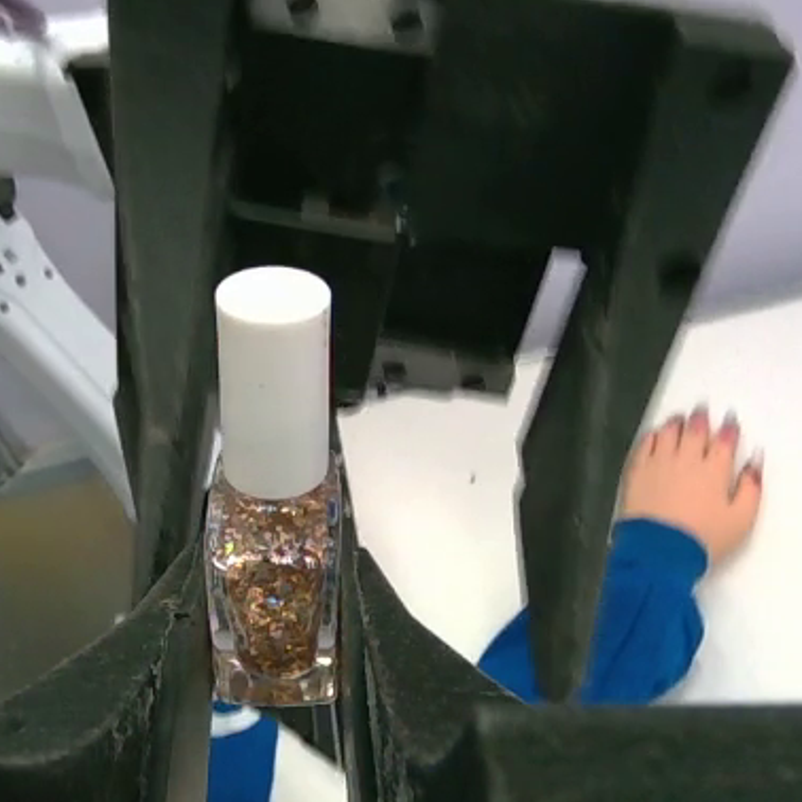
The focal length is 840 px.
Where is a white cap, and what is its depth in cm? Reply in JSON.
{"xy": [272, 376], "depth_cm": 10.7}
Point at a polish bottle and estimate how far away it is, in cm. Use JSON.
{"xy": [272, 578], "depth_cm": 11.8}
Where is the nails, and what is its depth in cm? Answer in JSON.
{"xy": [703, 419], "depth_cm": 62.3}
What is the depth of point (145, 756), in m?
0.077
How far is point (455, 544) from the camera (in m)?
0.616
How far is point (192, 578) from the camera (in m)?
0.126
